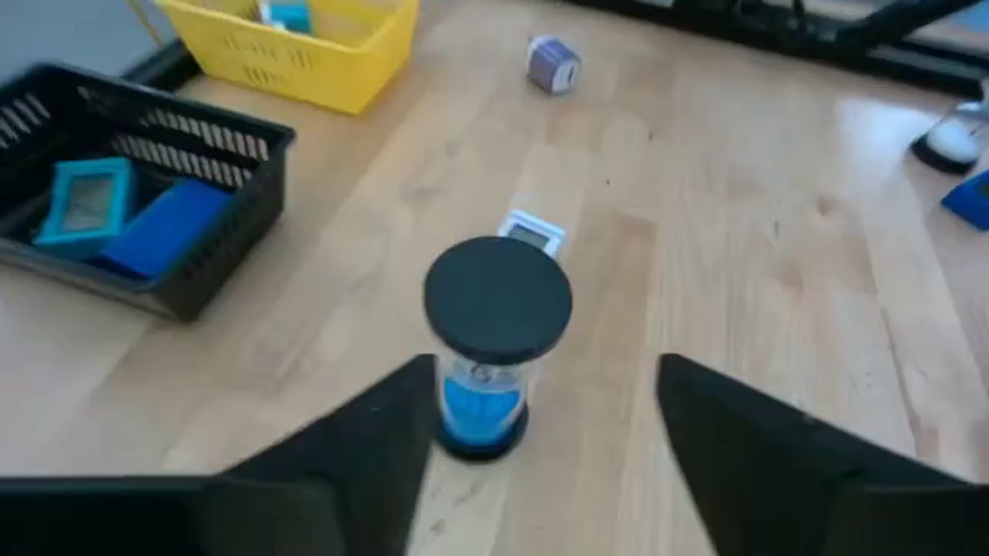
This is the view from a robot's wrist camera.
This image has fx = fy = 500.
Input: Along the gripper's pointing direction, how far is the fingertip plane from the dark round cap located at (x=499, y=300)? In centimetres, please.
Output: 4.3 centimetres
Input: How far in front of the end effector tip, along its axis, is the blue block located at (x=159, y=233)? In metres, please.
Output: 0.148 metres
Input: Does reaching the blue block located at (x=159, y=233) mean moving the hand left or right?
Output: left
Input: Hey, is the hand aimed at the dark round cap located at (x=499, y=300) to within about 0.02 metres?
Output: yep
